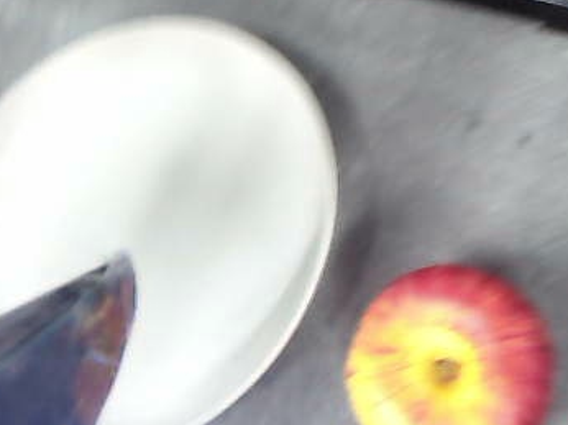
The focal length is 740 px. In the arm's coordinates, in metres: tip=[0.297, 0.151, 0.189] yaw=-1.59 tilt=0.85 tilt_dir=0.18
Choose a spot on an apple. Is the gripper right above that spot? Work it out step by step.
Apple: pixel (450, 370)
Going straight down, the gripper lands at: (472, 373)
Gap right in the picture ~ -0.008 m
Gap up in the picture ~ 0.002 m
Picture right, in the arm's axes = (cos(yaw), sin(yaw)) = (cos(-1.59), sin(-1.59)) = (-0.019, -1.000)
Picture up, in the arm's axes = (-sin(yaw), cos(yaw)) = (1.000, -0.019)
Move = gap right * picture right + gap up * picture up = -0.008 * (-0.019, -1.000) + 0.002 * (1.000, -0.019) = (0.002, 0.008) m
Goal = tip + move = (0.297, 0.151) + (0.002, 0.008) = (0.299, 0.159) m
Distance to move = sqrt(0.002**2 + 0.008**2) = 0.008 m
Lined up (within 0.02 m)? 0.008 < 0.02, so yes
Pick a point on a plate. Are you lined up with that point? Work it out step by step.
Plate: pixel (135, 217)
Going straight down, the gripper lands at: (472, 373)
Gap right in the picture ~ -0.165 m
Gap up in the picture ~ 0.083 m
Picture right, in the arm's axes = (cos(yaw), sin(yaw)) = (cos(-1.59), sin(-1.59)) = (-0.019, -1.000)
Picture up, in the arm's axes = (-sin(yaw), cos(yaw)) = (1.000, -0.019)
Move = gap right * picture right + gap up * picture up = -0.165 * (-0.019, -1.000) + 0.083 * (1.000, -0.019) = (0.086, 0.163) m
Goal = tip + move = (0.297, 0.151) + (0.086, 0.163) = (0.383, 0.314) m
Distance to move = sqrt(0.086**2 + 0.163**2) = 0.184 m
Lined up (within 0.02 m)? 0.184 >= 0.02, so no
